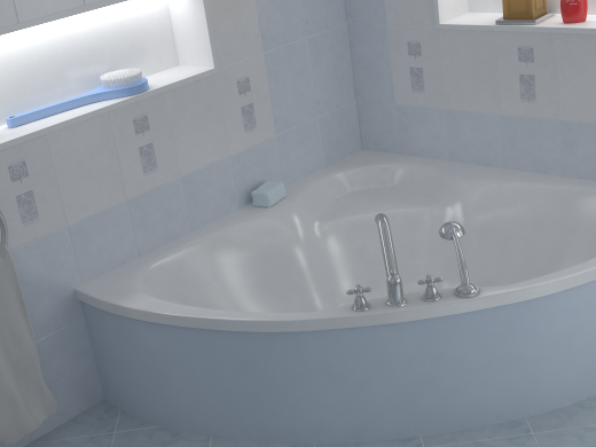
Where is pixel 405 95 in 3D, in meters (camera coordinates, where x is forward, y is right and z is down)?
(4.18, 0.44, -0.52)

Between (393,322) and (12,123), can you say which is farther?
(12,123)

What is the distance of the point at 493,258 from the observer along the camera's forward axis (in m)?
3.83

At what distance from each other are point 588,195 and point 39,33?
200 cm

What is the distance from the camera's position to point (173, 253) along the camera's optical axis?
12.0ft

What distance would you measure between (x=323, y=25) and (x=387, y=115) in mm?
462

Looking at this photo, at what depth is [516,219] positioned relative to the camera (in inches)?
150

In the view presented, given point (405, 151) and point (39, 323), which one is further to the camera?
point (405, 151)

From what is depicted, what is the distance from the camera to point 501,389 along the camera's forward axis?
311 cm

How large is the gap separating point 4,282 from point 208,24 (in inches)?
47.4

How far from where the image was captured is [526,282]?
9.92 feet

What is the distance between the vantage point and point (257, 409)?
318cm

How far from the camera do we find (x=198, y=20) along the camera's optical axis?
3.71 meters

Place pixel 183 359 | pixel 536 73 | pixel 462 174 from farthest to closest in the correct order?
1. pixel 462 174
2. pixel 536 73
3. pixel 183 359

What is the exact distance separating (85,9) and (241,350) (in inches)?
47.8

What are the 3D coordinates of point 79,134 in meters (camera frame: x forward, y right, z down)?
(3.37, -0.72, -0.29)

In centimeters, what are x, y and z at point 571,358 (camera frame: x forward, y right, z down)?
(313, 84, 42)

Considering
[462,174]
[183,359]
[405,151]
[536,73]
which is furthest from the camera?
[405,151]

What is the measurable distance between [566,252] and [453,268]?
430 mm

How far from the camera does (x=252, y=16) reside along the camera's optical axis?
3857 millimetres

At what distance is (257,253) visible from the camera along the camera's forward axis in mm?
3817

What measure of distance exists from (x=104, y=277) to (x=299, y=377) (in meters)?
0.84

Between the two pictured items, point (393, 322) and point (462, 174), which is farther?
point (462, 174)
